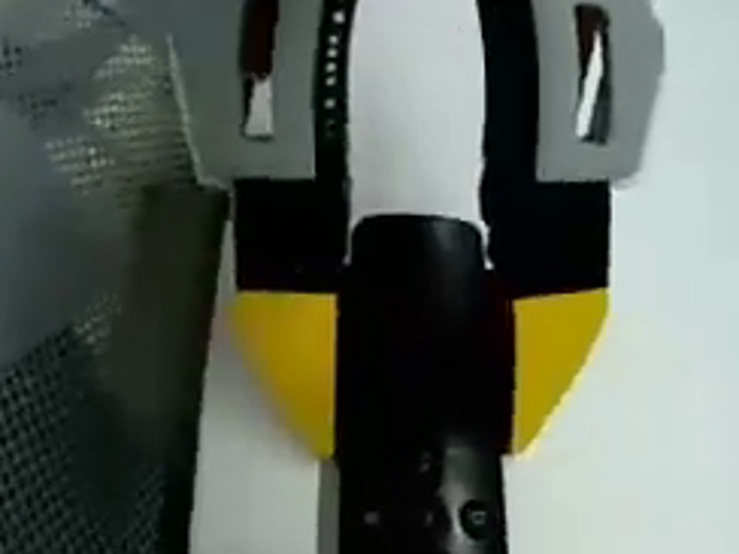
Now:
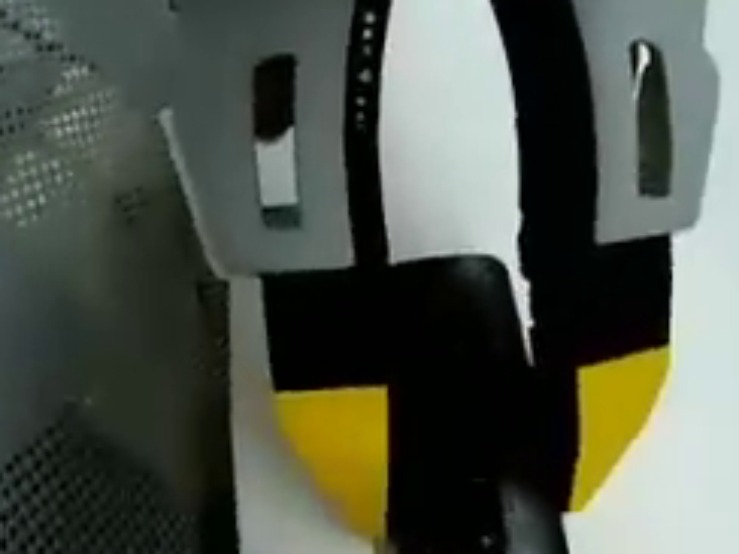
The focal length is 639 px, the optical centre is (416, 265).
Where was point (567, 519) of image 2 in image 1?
[507, 461]
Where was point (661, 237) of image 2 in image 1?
[600, 184]
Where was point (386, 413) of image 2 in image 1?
[334, 323]
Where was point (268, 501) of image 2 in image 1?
[227, 415]
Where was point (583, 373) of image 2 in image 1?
[519, 306]
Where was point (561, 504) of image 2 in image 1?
[502, 445]
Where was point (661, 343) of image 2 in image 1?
[599, 285]
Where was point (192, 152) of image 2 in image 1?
[187, 70]
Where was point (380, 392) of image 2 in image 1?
[329, 300]
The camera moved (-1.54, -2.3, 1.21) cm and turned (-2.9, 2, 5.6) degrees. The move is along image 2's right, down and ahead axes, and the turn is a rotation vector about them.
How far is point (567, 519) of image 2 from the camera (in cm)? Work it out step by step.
Same point in image 1: (507, 461)
Lens distortion: too large to triangulate
Estimated depth ≈ 15.4 cm
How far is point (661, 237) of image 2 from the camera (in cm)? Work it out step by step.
Same point in image 1: (600, 184)
Lens distortion: too large to triangulate
Estimated depth ≈ 11.6 cm
